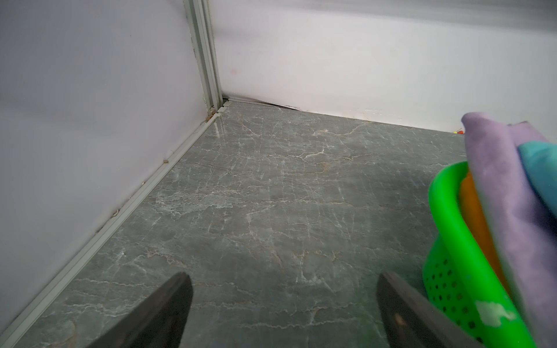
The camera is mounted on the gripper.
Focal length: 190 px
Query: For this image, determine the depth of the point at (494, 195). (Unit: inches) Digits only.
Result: 4.5
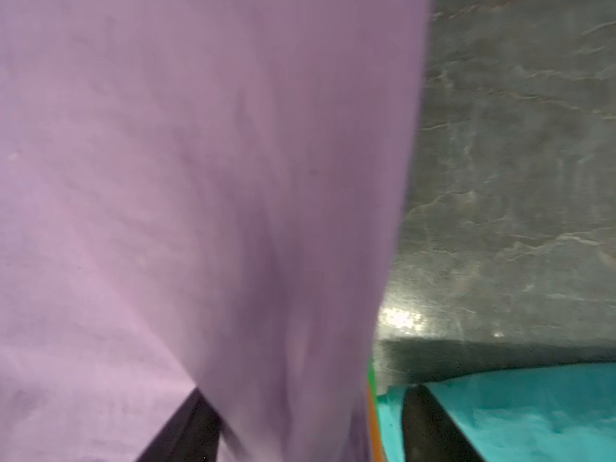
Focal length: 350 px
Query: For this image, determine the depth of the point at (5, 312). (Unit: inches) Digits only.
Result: 4.7
